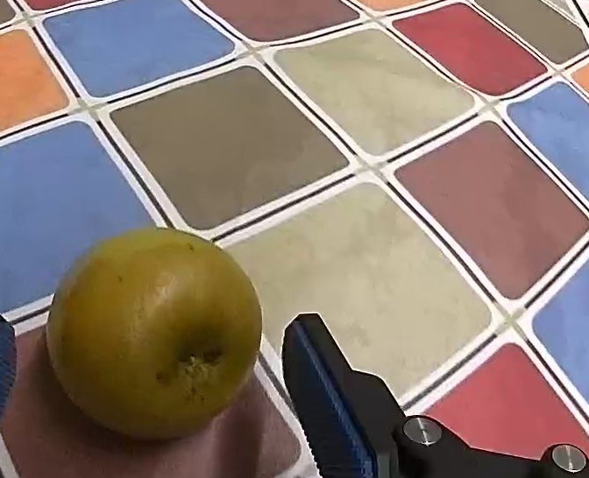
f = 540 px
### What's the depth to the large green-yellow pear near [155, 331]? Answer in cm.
around 10.3 cm

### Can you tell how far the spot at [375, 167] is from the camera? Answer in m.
around 0.198 m

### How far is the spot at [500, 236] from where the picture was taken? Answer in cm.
around 19.0 cm

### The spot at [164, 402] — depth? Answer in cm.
around 10.6 cm

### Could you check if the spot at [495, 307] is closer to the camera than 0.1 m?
no

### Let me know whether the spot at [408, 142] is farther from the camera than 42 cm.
no

